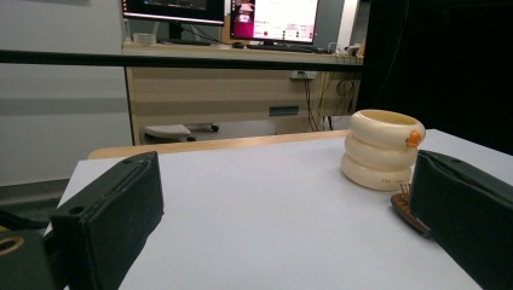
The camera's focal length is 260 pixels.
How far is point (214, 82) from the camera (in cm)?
147.6
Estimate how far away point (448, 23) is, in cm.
133.0
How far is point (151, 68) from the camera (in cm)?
132.5
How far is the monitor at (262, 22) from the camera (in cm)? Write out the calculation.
Physical size ≈ 60.4 cm
Endpoints: (231, 22), (315, 22)
Size in the image = 315 - 231 = 84 px
Distance = focal length × physical size / size in the image = 260 × 60.4 / 84 = 187.0 cm
